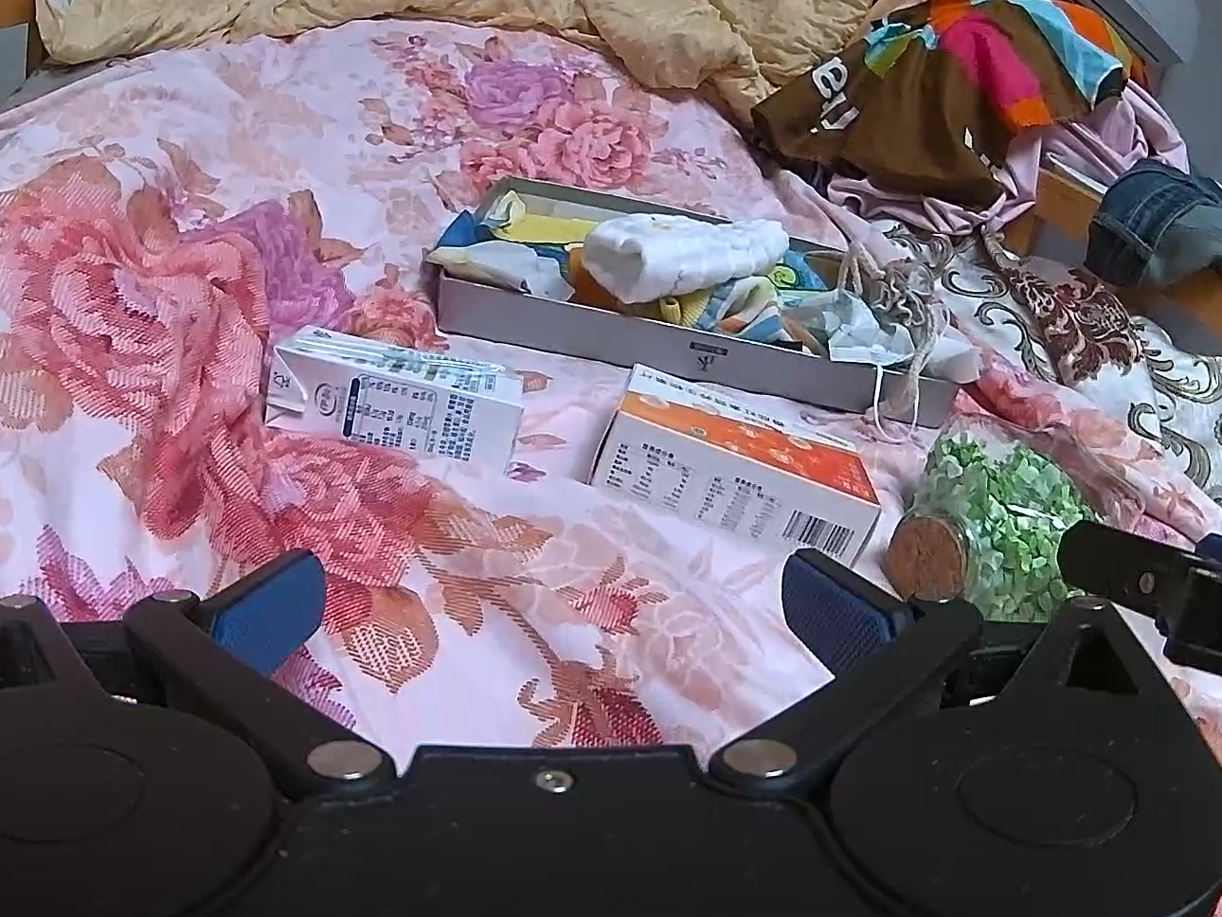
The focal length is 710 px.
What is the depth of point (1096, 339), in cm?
47.2
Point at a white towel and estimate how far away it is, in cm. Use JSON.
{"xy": [637, 255], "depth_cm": 39.4}
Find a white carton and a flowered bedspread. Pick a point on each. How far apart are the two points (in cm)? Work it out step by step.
White carton: at (368, 392), depth ~ 29.5 cm
Flowered bedspread: at (63, 435), depth ~ 18.4 cm
Gap across the image ~ 7.7 cm
Depth gap = 29.5 - 18.4 = 11.1 cm
Straight-line distance = sqrt(gap across the image**2 + depth gap**2) = sqrt(7.7**2 + 11.1**2) = 13.5 cm
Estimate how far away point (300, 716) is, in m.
0.067
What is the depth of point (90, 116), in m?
0.345
